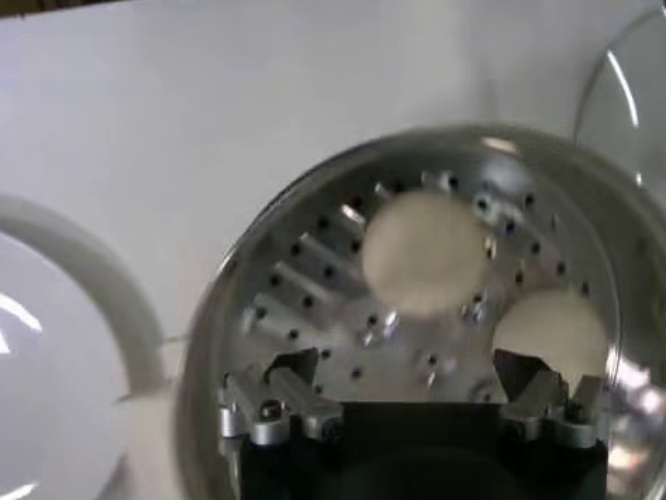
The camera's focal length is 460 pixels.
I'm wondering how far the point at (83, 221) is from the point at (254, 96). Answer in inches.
7.2 inches

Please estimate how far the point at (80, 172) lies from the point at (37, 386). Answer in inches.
7.7 inches

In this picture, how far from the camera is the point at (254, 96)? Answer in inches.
16.4 inches

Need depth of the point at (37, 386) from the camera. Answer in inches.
17.3 inches

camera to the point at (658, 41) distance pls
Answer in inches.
17.1 inches

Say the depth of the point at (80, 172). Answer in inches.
16.4 inches

